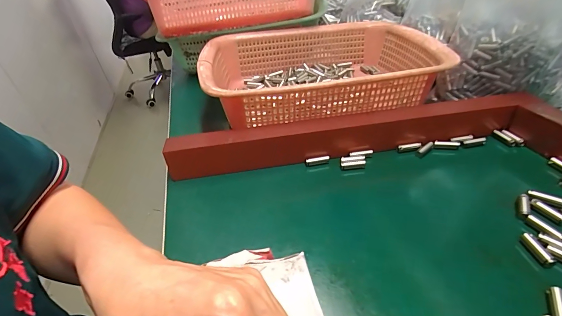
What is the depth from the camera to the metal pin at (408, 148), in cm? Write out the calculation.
Edge pixels: (397, 149), (421, 145)
Real size parallel to the image plane ≈ 2.7 cm
Size in pixels = √((421 - 397)² + (149 - 145)²) = 24 px
Focal length ≈ 300 px
Depth = focal length × real size / size in pixels = 300 × 2.7 / 24 = 33.8 cm
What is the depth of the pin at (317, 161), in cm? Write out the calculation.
Edge pixels: (305, 163), (329, 159)
Real size parallel to the image plane ≈ 2.6 cm
Size in pixels = √((329 - 305)² + (163 - 159)²) = 24 px
Depth = focal length × real size / size in pixels = 300 × 2.6 / 24 = 32.5 cm
